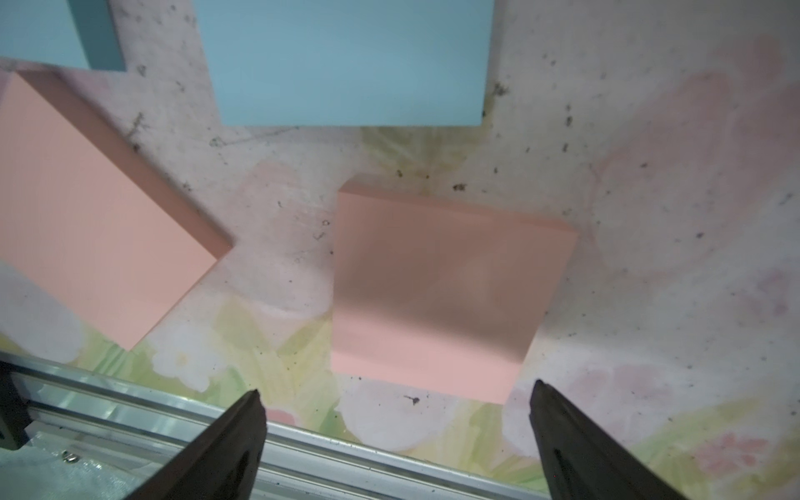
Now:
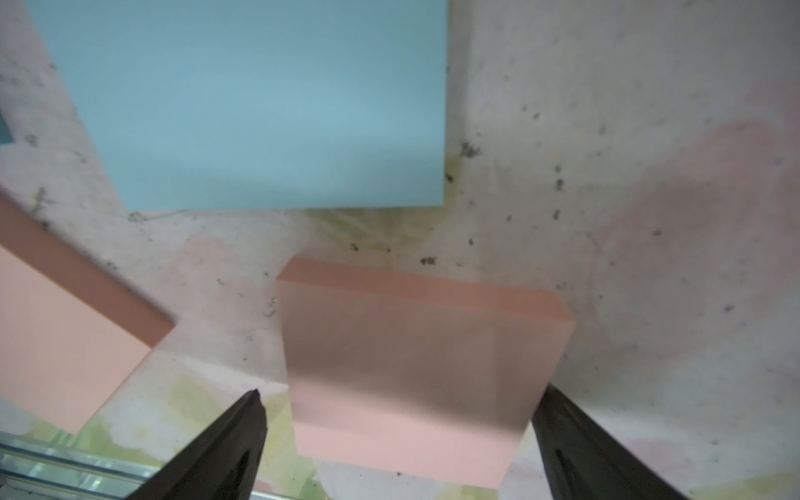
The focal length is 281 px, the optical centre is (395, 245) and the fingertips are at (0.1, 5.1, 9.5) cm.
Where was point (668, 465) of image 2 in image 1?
[650, 391]
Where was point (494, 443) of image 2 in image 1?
[500, 364]
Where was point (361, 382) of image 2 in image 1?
[395, 295]
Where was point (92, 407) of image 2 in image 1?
[144, 328]
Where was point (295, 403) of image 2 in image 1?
[334, 320]
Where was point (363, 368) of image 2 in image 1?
[399, 281]
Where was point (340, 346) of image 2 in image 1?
[382, 258]
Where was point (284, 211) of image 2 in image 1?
[344, 138]
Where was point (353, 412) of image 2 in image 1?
[384, 334]
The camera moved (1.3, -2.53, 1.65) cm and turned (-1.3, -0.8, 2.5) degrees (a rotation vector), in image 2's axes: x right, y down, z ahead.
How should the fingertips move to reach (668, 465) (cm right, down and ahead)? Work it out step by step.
In image 1: (650, 391)
Lens distortion: small
Without the rotation = (650, 391) rotated by (1.3, 0.8, -2.5) degrees = (660, 374)
Disparity in y = 374 - 465 = -91 px
Pixels from centre = 374 - 245 = 129 px
Depth = (focal length * move down - pixels from centre * move ahead) / disparity = (281 * (-2.53) - 129 * 1.65) / (-91) = (-710.93 - 212.85) / (-91) = -923.78 / (-91) = 10.2 cm
Right of the camera ~ 9.9 cm
Down from the camera ~ 7.5 cm
From the fingertips = (right, down, depth) - fingertips = (9.9, 7.5, 10.2) - (0.1, 5.1, 9.5) = (9.8, 2.4, 0.7) cm
Would the fingertips close on that exact spot? no
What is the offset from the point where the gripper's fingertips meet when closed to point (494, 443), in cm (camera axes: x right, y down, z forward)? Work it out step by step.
In image 1: (500, 364)
Lens distortion: small
Without the rotation = (500, 364) rotated by (1.3, 0.8, -2.5) degrees = (508, 352)
Disparity in y = 352 - 443 = -91 px
Pixels from centre = 352 - 245 = 107 px
Depth = (focal length * move down - pixels from centre * move ahead) / disparity = (281 * (-2.53) - 107 * 1.65) / (-91) = (-710.93 - 176.55) / (-91) = -887.48 / (-91) = 9.8 cm
Right of the camera ~ 3.4 cm
Down from the camera ~ 6.4 cm
From the fingertips = (right, down, depth) - fingertips = (3.4, 6.4, 9.8) - (0.1, 5.1, 9.5) = (3.3, 1.3, 0.3) cm
Would the fingertips close on that exact spot? maybe
